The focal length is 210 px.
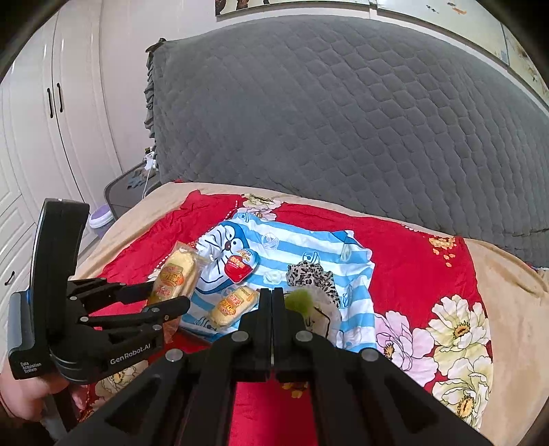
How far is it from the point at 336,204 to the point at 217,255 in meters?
0.375

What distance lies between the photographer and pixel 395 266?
1.212 feet

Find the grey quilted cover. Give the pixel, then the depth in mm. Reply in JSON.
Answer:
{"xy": [343, 120], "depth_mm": 468}

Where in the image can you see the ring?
(300, 300)

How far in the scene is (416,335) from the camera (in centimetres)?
26.0

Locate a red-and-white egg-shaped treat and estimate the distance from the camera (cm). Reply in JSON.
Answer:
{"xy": [242, 266], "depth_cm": 36.3}

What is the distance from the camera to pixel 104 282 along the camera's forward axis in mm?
166

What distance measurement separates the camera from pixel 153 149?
2.409 ft

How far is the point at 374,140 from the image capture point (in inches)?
18.32

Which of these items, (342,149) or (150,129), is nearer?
(342,149)

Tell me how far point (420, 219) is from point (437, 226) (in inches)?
2.83

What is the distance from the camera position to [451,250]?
367 millimetres

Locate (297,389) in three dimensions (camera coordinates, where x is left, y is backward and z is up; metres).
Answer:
(-0.034, -0.235, -0.207)

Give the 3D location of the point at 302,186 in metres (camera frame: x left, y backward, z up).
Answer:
(-0.088, -0.608, 0.159)

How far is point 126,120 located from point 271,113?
1.167 m

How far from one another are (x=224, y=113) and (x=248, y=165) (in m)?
0.192

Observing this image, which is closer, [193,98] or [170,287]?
[170,287]

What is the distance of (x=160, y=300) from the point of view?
185mm

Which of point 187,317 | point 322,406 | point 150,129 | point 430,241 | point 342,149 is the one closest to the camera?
point 322,406

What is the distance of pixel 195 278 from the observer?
0.206 m
